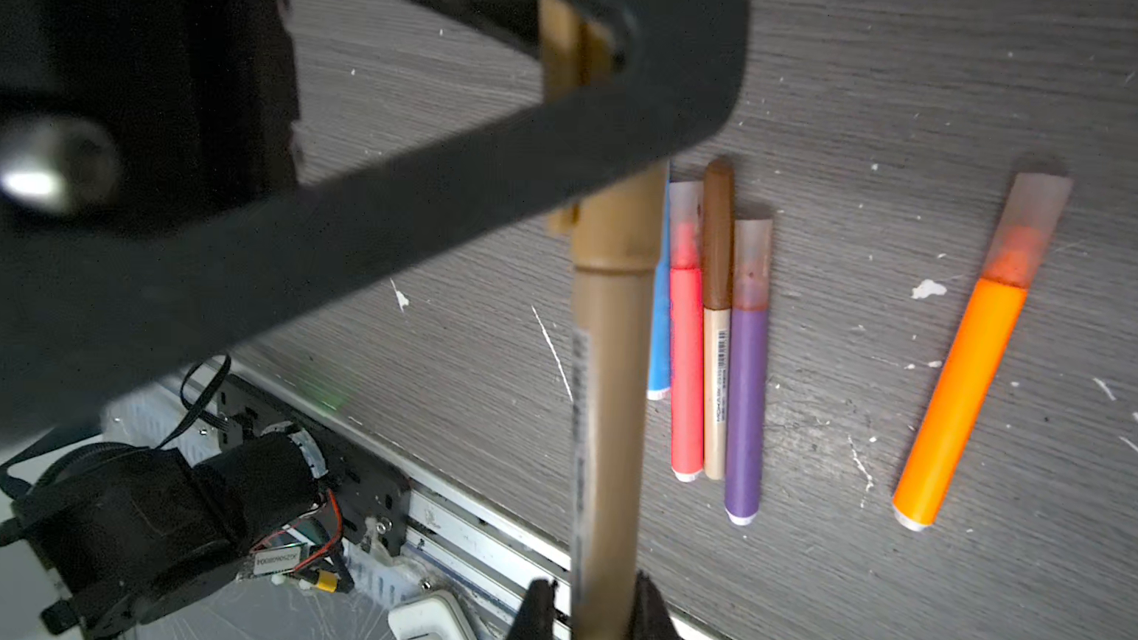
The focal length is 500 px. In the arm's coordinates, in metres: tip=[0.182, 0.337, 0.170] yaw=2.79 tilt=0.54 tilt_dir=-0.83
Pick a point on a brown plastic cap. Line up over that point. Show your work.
Brown plastic cap: pixel (716, 234)
Spot straight below the gripper: (743, 372)
Error right in the picture: about -0.015 m
Error up in the picture: about 0.055 m
Picture right, in the arm's axes = (cos(yaw), sin(yaw)) = (cos(2.79), sin(2.79)) = (-0.939, 0.344)
Picture up, in the arm's axes = (-sin(yaw), cos(yaw)) = (-0.344, -0.939)
Move = error right * picture right + error up * picture up = -0.015 * (-0.939, 0.344) + 0.055 * (-0.344, -0.939) = (-0.005, -0.057) m
Target = tip + move = (0.182, 0.337) + (-0.005, -0.057) = (0.177, 0.280) m
Distance to move = sqrt((-0.005)^2 + (-0.057)^2) = 0.057 m
Lined up to begin with (within 0.02 m)? 0.057 >= 0.02, so no
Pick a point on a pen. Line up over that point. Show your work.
Pen: pixel (1035, 203)
Spot straight below the gripper: (743, 372)
Error right in the picture: about 0.091 m
Error up in the picture: about 0.068 m
Picture right, in the arm's axes = (cos(yaw), sin(yaw)) = (cos(2.79), sin(2.79)) = (-0.939, 0.344)
Picture up, in the arm's axes = (-sin(yaw), cos(yaw)) = (-0.344, -0.939)
Move = error right * picture right + error up * picture up = 0.091 * (-0.939, 0.344) + 0.068 * (-0.344, -0.939) = (-0.109, -0.033) m
Target = tip + move = (0.182, 0.337) + (-0.109, -0.033) = (0.073, 0.304) m
Distance to move = sqrt((-0.109)^2 + (-0.033)^2) = 0.114 m
Lined up to begin with (within 0.02 m)? 0.114 >= 0.02, so no
